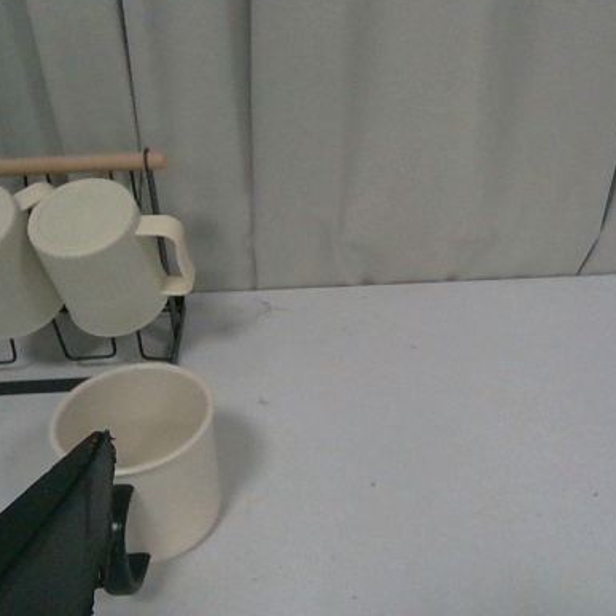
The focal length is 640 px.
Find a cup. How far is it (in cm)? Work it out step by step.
Position in the image: (155, 405)
Endpoints: (98, 375), (210, 525)
Apparent size = sqrt((210 - 98)**2 + (525 - 375)**2) = 187 px
True size ~ 11.7 cm
Depth = focal length * true size / apparent size = 640 * 11.7 / 187 = 40.0 cm
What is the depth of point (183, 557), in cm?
38.7
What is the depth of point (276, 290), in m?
0.663
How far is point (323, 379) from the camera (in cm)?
53.5
